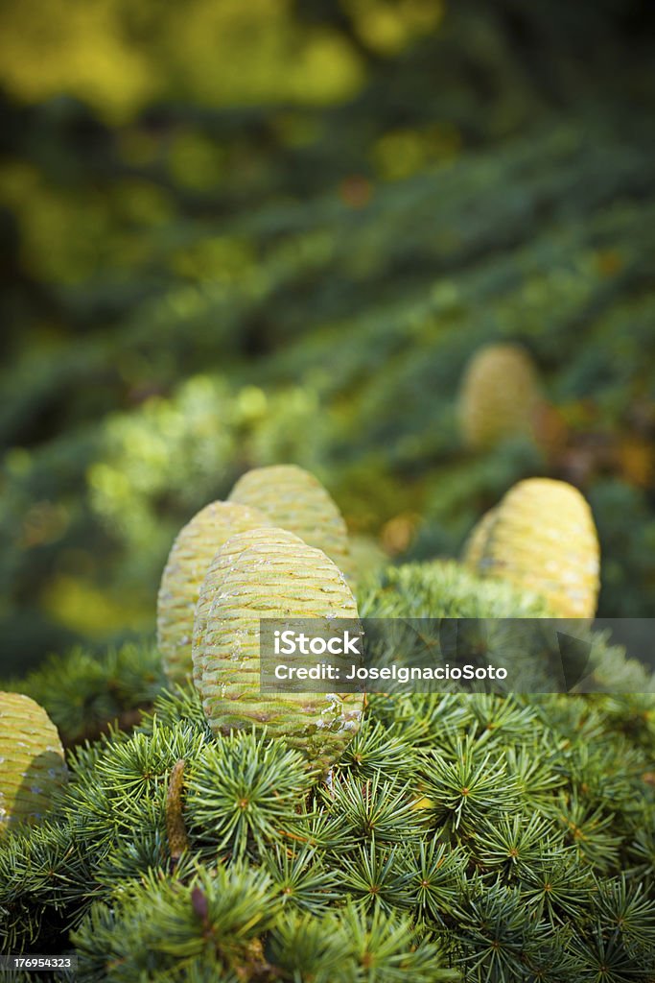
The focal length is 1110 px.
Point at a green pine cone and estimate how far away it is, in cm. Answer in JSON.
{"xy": [238, 643], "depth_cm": 36.8}
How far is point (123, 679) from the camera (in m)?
0.48
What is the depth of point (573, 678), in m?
0.48
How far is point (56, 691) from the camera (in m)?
0.48
